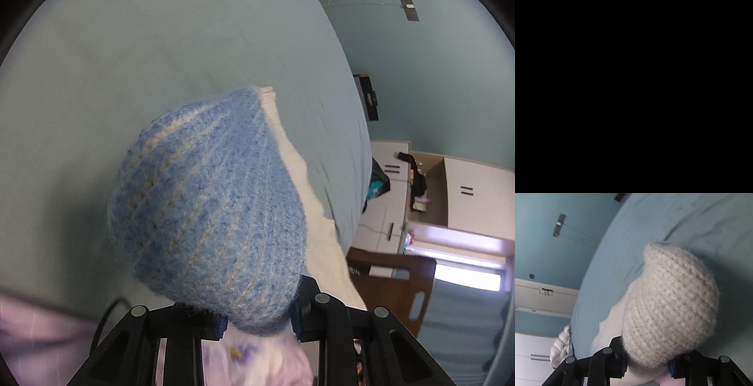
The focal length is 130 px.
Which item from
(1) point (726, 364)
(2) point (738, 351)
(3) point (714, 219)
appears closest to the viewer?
(1) point (726, 364)

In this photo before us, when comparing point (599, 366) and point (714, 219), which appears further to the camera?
point (714, 219)

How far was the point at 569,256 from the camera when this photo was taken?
1538 mm

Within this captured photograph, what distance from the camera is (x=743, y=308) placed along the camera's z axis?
0.160 m

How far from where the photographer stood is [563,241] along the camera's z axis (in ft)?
4.418

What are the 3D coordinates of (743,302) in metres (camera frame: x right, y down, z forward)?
(0.197, 0.021, 0.161)

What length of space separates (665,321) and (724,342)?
19.4 cm

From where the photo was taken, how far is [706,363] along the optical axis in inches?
2.39

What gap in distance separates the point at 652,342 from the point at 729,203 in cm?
36.3

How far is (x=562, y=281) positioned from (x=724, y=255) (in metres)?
2.048

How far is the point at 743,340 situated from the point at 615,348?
220 millimetres

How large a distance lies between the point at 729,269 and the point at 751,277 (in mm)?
51

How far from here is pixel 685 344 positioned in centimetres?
7.0

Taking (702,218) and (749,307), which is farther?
(702,218)

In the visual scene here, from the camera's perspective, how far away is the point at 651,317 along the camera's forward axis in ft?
0.251

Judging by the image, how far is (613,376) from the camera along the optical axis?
0.230ft

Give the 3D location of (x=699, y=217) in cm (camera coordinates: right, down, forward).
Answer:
(16.9, -20.0, 26.5)

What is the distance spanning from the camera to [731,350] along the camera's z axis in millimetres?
155

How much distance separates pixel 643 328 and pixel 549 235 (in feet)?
5.592

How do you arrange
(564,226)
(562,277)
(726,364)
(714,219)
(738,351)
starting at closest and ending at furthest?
(726,364)
(738,351)
(714,219)
(564,226)
(562,277)

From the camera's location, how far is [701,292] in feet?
0.211

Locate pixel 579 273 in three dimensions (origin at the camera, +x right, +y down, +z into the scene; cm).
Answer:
(-84.1, -24.9, 178.7)

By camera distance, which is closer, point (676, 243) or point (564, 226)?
point (676, 243)
